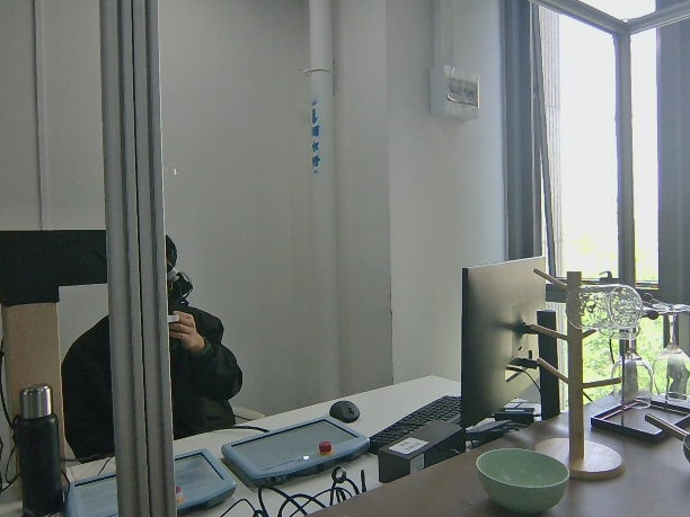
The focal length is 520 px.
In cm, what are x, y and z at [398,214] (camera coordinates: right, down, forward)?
(27.8, -22.8, 272.1)

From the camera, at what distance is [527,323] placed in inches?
44.20

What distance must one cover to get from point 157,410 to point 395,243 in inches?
86.50

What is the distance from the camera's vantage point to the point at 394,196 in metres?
2.710

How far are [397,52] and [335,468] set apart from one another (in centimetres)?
237.2

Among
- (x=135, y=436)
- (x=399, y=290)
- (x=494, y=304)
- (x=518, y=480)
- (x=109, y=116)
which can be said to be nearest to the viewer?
(x=109, y=116)

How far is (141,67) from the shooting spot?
0.486m

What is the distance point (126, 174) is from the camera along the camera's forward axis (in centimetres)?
49.7

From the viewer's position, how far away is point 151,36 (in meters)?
0.488

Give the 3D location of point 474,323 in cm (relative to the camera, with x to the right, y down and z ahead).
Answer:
(24.0, 12.2, 97.8)

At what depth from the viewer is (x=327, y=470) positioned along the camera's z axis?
0.934 meters

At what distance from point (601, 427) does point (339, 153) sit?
7.604 ft

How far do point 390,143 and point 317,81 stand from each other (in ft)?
2.031

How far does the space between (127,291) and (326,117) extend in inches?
103.28

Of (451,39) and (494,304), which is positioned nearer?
(494,304)

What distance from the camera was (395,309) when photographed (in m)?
2.418

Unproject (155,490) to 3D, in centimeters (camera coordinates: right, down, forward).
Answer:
(-19.8, 24.2, 54.4)

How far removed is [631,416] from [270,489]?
2.100 feet

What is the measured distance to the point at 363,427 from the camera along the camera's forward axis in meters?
1.083

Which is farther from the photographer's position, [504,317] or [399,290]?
[399,290]

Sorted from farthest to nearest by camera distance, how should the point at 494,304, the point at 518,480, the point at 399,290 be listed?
the point at 399,290
the point at 494,304
the point at 518,480

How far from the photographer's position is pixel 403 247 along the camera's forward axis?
270.7 centimetres

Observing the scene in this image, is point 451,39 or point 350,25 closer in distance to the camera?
point 350,25
